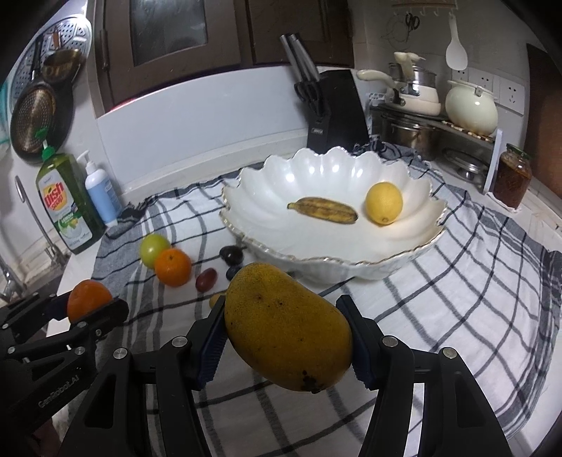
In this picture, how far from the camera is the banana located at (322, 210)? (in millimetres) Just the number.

285

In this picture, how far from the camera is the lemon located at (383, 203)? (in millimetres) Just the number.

254

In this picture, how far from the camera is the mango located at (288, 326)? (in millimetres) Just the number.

83

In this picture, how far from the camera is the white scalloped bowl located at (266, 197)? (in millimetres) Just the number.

333

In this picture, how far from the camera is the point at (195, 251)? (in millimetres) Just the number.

291

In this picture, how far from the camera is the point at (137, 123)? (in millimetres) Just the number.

349

